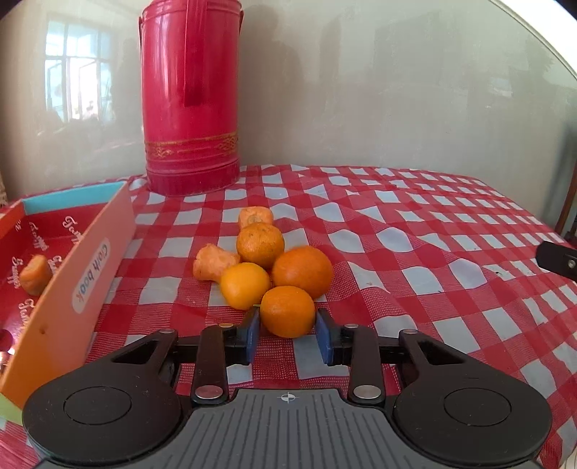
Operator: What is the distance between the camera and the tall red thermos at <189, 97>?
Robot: 27.6 centimetres
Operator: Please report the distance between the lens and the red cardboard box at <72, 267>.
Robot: 13.0 centimetres
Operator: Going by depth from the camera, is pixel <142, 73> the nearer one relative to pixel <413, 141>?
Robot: yes
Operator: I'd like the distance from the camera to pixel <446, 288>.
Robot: 20.3 centimetres
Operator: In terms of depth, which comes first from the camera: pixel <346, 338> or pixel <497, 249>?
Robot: pixel <346, 338>
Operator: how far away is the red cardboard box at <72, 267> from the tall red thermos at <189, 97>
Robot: 24.6 centimetres
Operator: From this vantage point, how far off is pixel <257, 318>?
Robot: 13.0 centimetres
